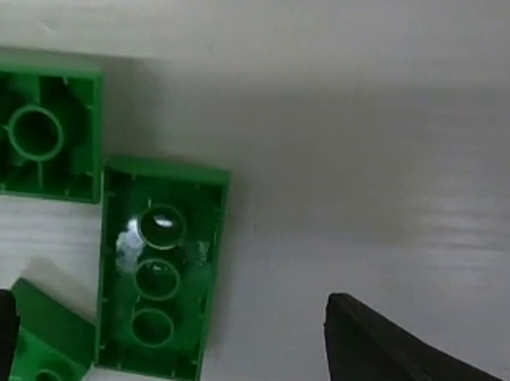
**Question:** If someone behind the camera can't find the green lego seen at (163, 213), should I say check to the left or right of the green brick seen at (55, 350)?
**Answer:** Right

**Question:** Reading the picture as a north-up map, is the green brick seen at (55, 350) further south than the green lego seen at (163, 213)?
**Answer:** Yes

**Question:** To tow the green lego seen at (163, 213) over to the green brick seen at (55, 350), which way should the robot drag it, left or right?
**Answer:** Left

